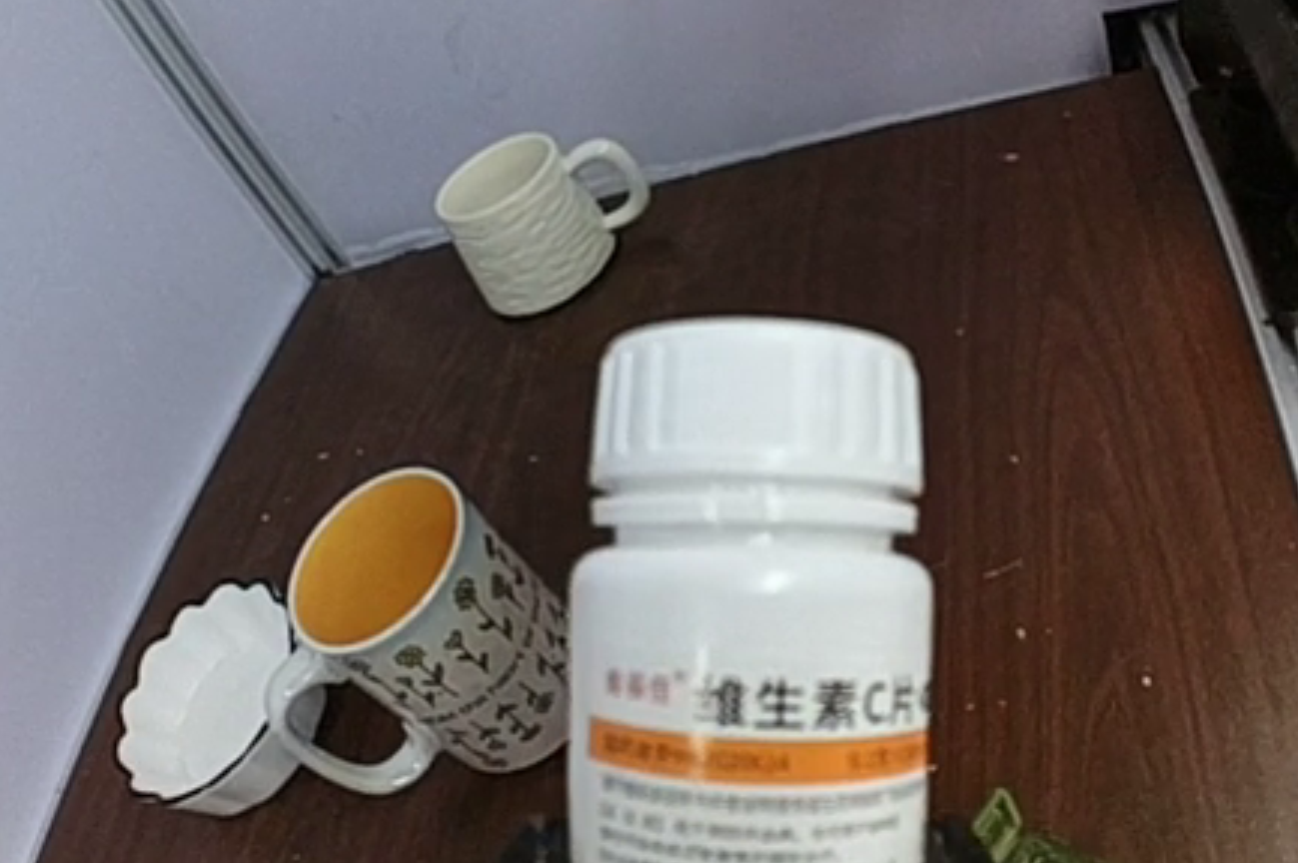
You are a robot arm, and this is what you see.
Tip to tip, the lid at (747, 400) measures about 1.1 inches.
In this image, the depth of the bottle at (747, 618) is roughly 2.9 inches.
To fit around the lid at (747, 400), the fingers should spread 0.5 inches.
